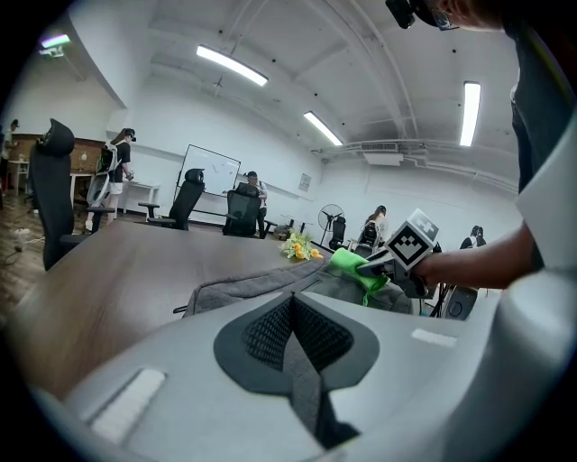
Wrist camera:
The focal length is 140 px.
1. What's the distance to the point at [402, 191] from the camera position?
2789 millimetres
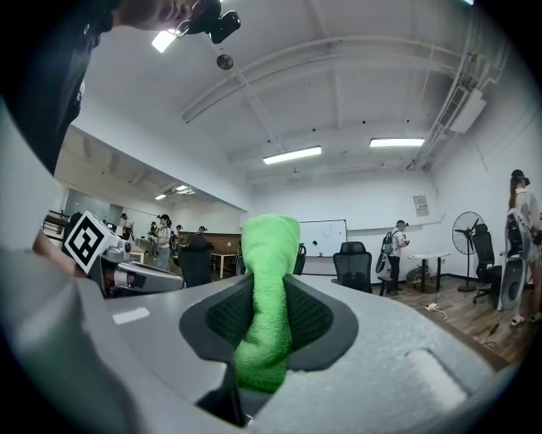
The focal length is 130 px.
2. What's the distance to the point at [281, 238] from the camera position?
116 millimetres
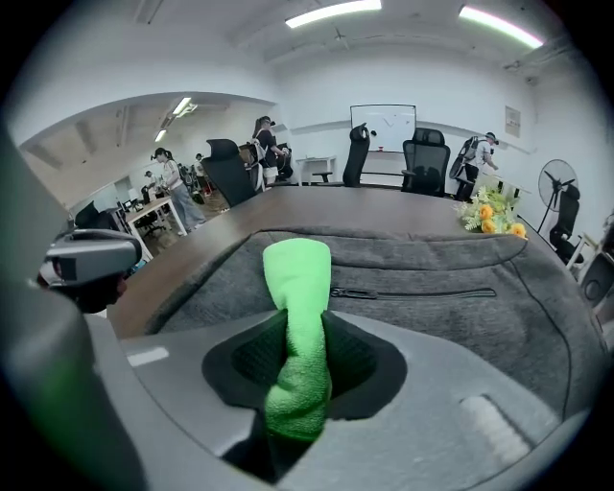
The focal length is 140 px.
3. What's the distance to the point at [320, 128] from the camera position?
2694 millimetres
